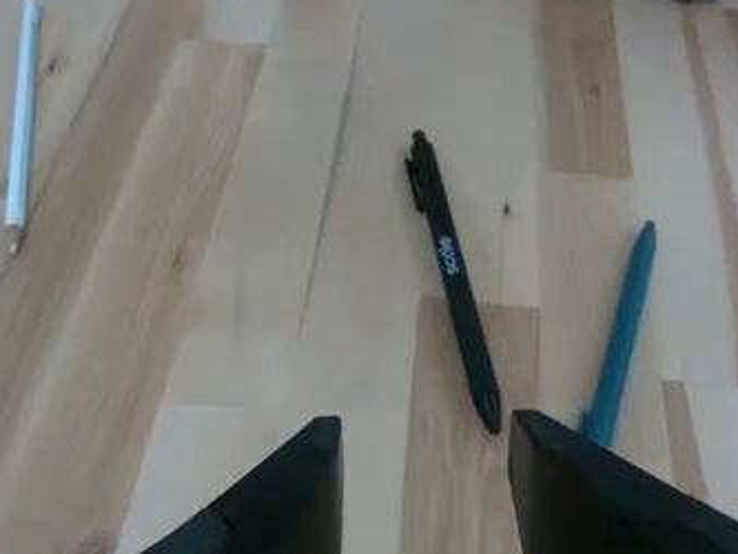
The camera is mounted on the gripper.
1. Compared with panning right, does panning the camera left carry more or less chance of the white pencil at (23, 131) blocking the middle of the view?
More.
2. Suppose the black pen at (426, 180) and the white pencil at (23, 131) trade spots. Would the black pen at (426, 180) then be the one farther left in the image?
Yes.
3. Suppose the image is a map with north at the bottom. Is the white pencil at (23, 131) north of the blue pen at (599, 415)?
No.
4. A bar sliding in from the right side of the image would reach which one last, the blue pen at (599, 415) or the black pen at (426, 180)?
The black pen.
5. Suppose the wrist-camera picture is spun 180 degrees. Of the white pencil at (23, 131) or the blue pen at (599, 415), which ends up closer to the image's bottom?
The white pencil.
